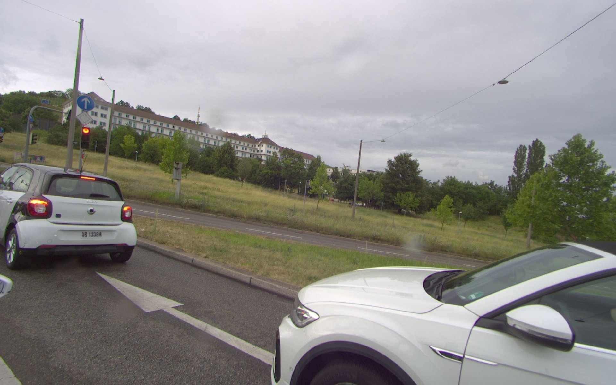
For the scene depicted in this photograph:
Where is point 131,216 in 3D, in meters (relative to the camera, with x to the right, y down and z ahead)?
(-3.18, 0.26, 5.65)

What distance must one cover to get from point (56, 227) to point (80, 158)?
2609 inches

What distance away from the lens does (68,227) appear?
4.74 m

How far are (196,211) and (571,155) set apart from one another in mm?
29683

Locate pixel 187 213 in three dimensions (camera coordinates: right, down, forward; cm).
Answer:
(-763, 73, 1973)

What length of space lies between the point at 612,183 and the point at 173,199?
32147mm

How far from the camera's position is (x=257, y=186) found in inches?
3136

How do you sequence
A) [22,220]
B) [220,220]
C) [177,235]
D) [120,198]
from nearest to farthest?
[22,220] → [120,198] → [177,235] → [220,220]

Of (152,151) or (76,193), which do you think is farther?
(152,151)

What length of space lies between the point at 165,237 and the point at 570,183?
100 feet

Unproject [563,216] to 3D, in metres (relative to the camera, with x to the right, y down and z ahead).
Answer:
(21.15, 1.25, 26.36)

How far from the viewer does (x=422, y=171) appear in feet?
251

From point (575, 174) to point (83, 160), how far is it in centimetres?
7049

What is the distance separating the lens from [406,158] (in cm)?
7586

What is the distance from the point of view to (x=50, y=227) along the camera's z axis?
181 inches

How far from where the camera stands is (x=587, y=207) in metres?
24.8

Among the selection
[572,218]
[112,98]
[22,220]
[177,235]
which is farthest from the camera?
[112,98]

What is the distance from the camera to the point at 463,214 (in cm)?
7089

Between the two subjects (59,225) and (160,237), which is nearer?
(59,225)

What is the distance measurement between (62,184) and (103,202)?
1.92ft

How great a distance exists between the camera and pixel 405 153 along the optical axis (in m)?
76.6

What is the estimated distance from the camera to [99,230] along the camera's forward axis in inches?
198

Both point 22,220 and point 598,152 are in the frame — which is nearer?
point 22,220
